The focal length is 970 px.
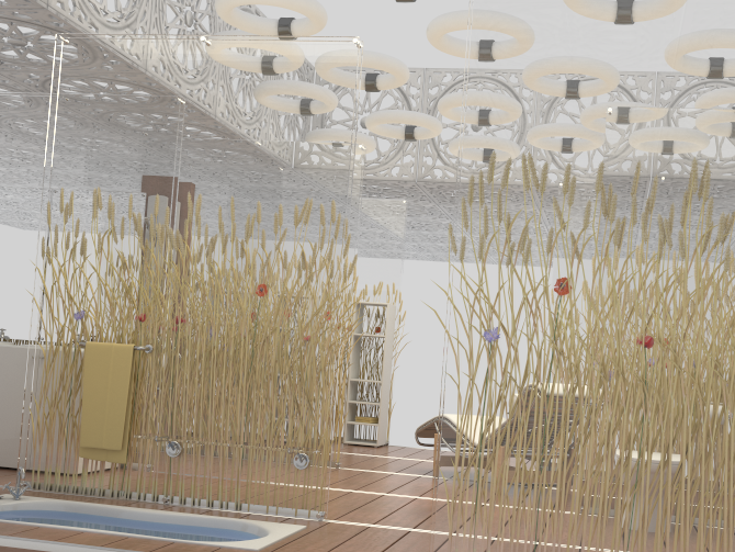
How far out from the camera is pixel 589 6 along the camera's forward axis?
12.5 ft

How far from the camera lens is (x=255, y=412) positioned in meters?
5.28

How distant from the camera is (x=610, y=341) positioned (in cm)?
364

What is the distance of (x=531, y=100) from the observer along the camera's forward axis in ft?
12.5

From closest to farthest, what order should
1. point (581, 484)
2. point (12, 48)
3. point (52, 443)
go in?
point (581, 484), point (52, 443), point (12, 48)

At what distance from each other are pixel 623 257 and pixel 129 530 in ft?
9.00

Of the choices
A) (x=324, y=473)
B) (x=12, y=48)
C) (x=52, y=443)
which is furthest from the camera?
(x=12, y=48)

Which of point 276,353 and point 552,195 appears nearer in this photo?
point 552,195

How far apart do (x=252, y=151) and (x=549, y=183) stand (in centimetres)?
216

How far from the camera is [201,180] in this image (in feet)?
18.0

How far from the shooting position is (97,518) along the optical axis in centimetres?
505

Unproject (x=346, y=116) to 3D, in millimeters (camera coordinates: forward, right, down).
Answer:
(5322, -112, -854)

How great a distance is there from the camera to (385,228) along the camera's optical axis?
1039 centimetres

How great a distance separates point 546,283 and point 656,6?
45.0 inches

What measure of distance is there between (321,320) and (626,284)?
2021 mm

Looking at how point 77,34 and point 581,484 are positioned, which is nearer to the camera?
point 581,484

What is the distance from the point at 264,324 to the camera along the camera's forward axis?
17.4 ft

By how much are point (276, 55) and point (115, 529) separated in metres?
2.64

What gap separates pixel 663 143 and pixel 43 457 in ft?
12.5

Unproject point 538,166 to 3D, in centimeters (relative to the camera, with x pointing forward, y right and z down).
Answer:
(378, 66, -43)

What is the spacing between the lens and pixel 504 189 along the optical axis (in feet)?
12.5

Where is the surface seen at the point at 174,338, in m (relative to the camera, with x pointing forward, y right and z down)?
(5.43, -1.06, 0.35)

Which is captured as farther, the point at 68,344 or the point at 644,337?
the point at 68,344
